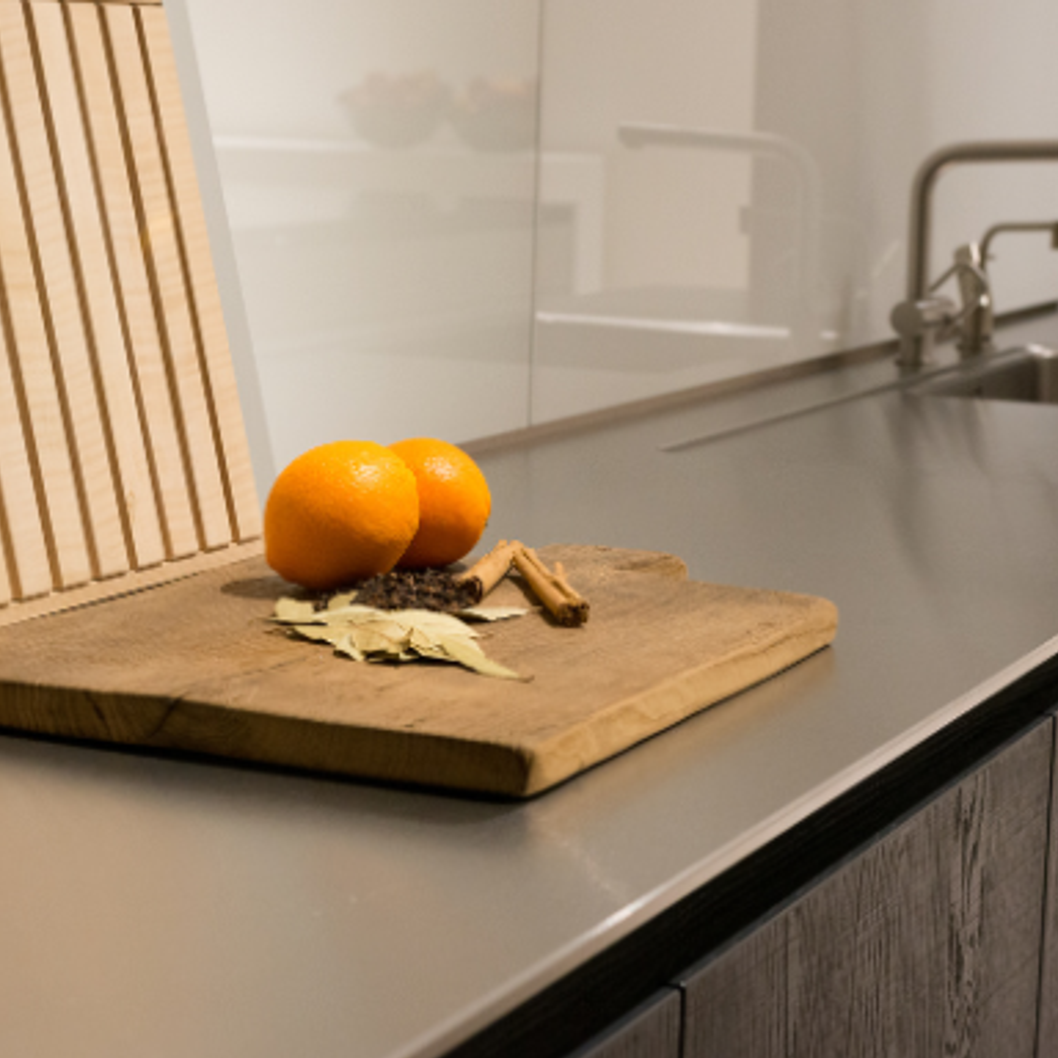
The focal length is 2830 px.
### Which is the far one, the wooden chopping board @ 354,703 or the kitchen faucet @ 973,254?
The kitchen faucet

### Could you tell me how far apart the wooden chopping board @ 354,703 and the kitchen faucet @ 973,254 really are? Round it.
1.8 m

